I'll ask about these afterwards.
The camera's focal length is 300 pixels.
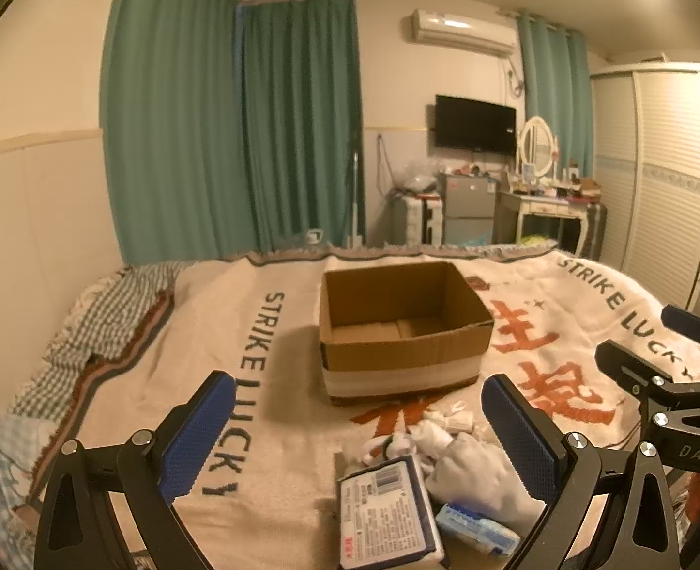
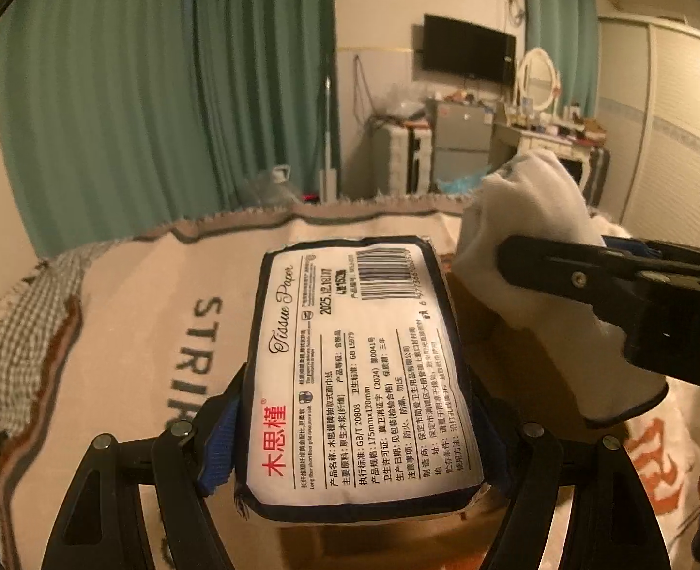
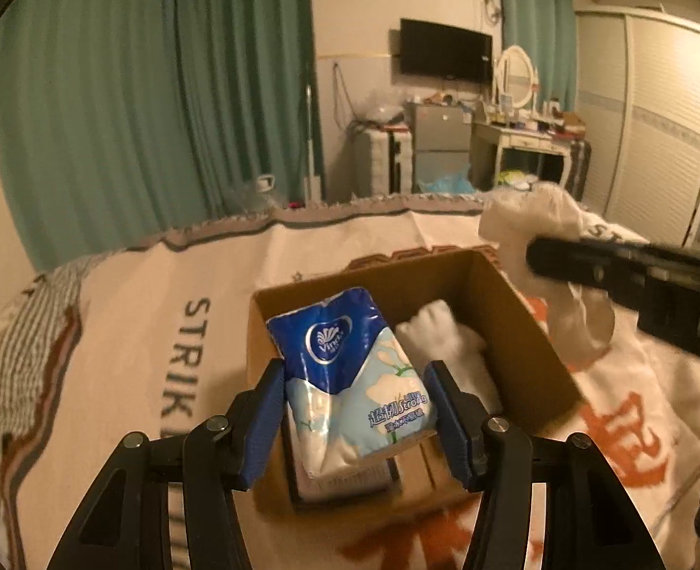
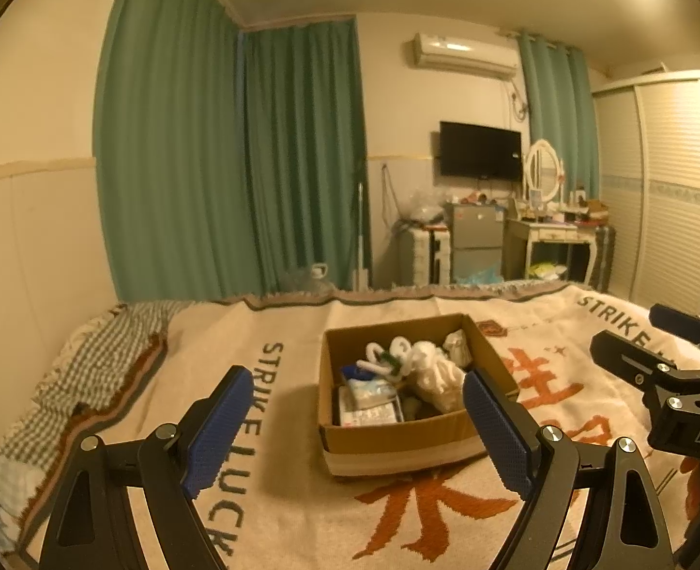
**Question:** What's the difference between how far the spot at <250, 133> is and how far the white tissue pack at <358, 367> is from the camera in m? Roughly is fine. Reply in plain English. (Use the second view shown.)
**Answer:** by 1.70 meters

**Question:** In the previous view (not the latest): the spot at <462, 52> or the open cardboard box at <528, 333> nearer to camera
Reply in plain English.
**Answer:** The open cardboard box at <528, 333> is nearer.

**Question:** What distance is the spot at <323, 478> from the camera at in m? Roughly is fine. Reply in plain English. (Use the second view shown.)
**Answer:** Close to 0.06 meters.

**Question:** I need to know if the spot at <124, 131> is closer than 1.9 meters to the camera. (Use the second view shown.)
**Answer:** yes

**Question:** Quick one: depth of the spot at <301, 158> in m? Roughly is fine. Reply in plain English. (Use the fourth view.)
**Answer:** Its depth is about 2.12 meters.

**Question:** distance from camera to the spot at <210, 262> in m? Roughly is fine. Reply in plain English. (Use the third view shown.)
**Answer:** It's about 0.45 meters away.

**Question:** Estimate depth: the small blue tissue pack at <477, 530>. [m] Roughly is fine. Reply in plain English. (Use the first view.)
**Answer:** It's 0.15 meters away.

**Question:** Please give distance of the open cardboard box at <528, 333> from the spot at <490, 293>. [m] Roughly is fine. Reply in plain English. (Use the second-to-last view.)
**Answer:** Approximately 0.06 meters.

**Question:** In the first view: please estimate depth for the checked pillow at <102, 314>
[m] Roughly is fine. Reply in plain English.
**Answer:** I'd say 0.52 meters.

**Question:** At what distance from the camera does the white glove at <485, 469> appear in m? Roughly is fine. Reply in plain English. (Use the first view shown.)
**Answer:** It's roughly 0.20 meters from the lens.

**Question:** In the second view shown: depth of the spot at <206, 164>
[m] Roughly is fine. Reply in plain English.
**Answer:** That's 1.71 meters.

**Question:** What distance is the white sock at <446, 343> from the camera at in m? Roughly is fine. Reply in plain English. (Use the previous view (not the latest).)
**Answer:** I'd say 0.25 meters.

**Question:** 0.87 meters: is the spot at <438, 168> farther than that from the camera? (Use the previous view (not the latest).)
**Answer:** yes

